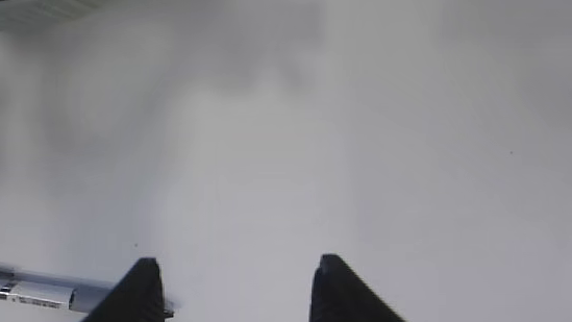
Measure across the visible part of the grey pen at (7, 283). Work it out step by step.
Physical size ≈ 1.8 cm
Opposite edges: (5, 300), (10, 267)
Size in the image = sqrt((10 - 5)^2 + (300 - 267)^2) = 33 px
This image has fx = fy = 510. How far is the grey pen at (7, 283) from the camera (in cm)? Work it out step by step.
Depth = focal length * physical size / size in the image = 510 * 1.8 / 33 = 27.8 cm
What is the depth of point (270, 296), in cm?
28.8
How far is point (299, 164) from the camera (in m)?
0.28
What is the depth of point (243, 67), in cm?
27.8
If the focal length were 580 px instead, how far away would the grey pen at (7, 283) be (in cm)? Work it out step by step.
Depth = focal length * physical size / size in the image = 580 * 1.8 / 33 = 31.6 cm
